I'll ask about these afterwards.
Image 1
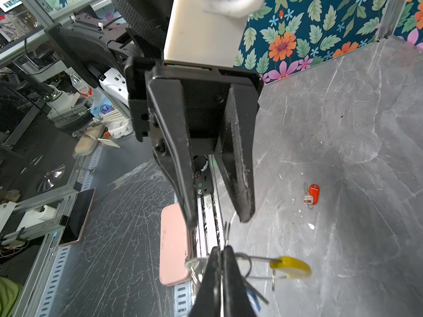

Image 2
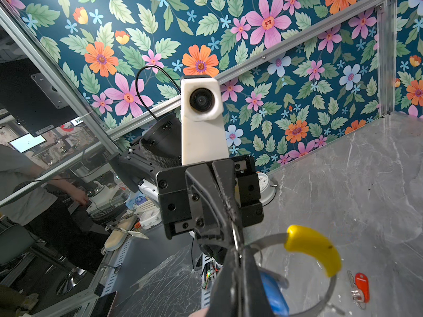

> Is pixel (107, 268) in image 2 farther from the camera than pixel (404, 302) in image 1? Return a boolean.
True
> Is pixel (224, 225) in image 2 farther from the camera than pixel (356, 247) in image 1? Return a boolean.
False
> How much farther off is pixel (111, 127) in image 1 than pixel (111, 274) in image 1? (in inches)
11.8 inches.
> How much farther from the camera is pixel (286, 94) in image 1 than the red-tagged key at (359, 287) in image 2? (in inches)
11.3 inches.
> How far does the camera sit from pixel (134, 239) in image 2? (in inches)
31.5 inches.
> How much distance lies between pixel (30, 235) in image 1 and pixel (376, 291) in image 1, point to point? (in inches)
36.2 inches.
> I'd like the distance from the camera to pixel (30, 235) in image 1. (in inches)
24.4 inches.
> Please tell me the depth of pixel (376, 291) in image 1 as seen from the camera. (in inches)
11.3 inches.
